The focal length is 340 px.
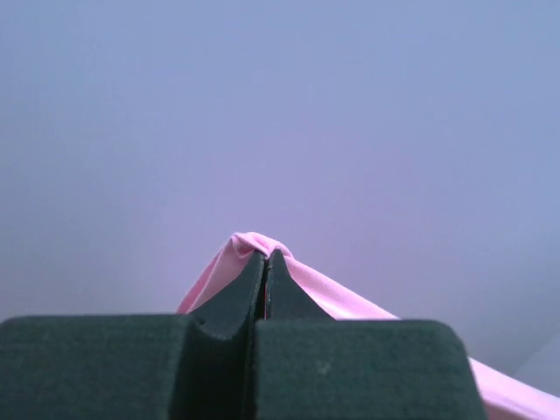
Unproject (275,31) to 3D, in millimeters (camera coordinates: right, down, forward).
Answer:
(-8, -202, 375)

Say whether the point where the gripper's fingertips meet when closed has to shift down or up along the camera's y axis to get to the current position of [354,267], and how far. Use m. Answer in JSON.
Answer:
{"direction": "down", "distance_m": 0.071}

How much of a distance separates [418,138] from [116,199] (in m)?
0.415

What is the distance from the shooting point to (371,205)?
20.46 inches

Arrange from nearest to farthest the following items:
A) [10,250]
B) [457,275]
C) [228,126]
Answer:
[228,126] → [10,250] → [457,275]

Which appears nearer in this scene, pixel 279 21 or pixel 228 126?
pixel 279 21

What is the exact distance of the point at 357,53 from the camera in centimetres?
40.2

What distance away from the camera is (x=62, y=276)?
485mm

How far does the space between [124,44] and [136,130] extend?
93mm

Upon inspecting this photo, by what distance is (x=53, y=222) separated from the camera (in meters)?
0.442

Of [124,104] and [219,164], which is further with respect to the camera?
[219,164]

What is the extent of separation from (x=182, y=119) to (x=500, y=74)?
0.415 m

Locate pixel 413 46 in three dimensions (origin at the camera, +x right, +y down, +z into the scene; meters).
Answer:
(0.158, -0.202, 0.409)

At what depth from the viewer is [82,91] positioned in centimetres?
37.2

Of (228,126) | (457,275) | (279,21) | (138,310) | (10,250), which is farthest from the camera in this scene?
(457,275)

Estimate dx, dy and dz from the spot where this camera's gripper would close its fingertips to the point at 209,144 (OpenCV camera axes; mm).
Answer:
(-84, -105, 277)

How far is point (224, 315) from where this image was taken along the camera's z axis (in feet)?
0.259

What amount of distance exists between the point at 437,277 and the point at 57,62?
2.139 ft

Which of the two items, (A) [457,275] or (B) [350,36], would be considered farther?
(A) [457,275]

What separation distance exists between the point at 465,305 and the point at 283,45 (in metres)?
0.609

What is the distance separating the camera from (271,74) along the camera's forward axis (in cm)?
39.8

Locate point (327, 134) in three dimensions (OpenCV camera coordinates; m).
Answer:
(0.059, -0.104, 0.448)

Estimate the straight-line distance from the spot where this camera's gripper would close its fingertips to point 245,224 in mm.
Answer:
350

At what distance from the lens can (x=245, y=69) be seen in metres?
0.390

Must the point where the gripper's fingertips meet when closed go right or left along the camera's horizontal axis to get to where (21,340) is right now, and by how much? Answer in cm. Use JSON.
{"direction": "left", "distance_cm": 1.8}

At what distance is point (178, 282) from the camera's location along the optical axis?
525 mm

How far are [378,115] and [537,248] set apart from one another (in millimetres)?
451
